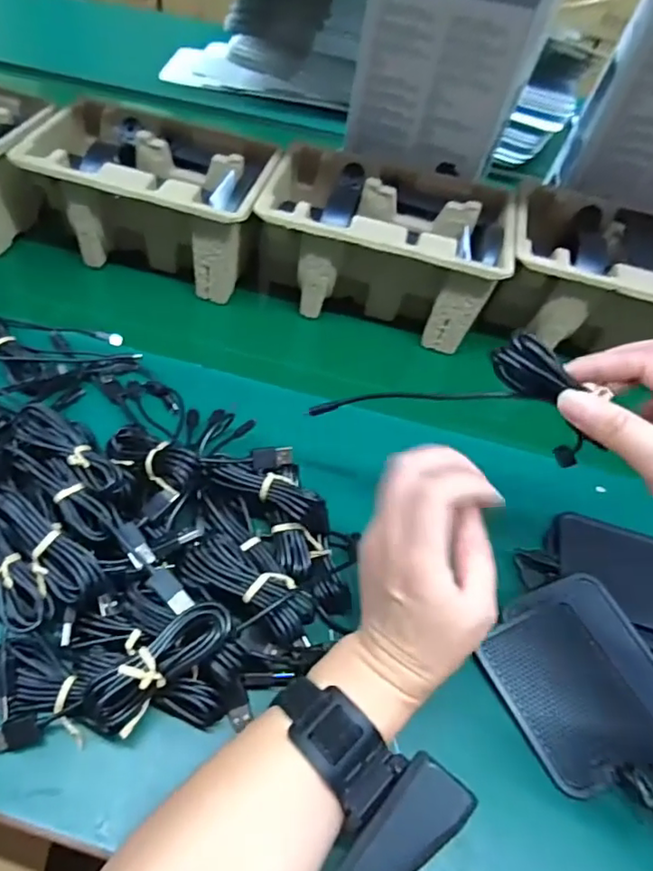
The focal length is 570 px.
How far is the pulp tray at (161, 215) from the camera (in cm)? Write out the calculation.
Endpoints: (8, 156), (257, 223)
Physical span ≈ 26.2 cm
Apparent span = √((257 - 8)² + (223 - 156)²) = 258 px
Depth = focal length × physical span / apparent span = 570 × 26.2 / 258 = 57.9 cm
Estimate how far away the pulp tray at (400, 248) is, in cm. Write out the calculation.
Endpoints: (253, 209), (514, 270)
Physical span ≈ 26.3 cm
Apparent span = √((514 - 253)² + (270 - 209)²) = 268 px
Depth = focal length × physical span / apparent span = 570 × 26.3 / 268 = 55.9 cm
